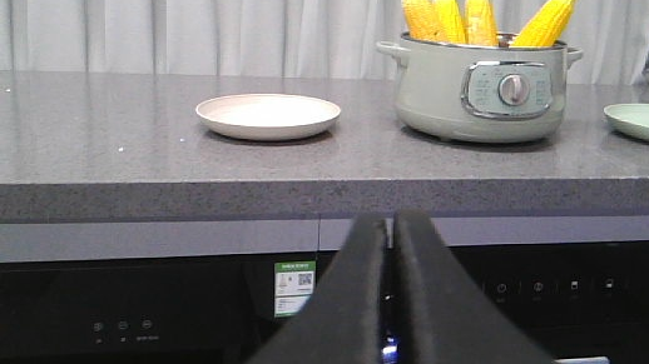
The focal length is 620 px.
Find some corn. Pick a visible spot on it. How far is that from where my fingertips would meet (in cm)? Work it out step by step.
Where the fingertips would meet: at (386, 252), depth ≈ 12.0 cm
Corn: at (544, 29), depth ≈ 87.8 cm
Forward = object depth - fingertip depth = 87.8 - 12.0 = 75.8 cm
Right of the fingertips ≈ 22.4 cm
Down from the fingertips ≈ -12.6 cm
Straight-line distance = √(forward² + right² + down²) = √(75.8² + 22.4² + (-12.6)²) = 80.0 cm
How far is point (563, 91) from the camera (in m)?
0.846
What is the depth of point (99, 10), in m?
1.201
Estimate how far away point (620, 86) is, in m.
1.368
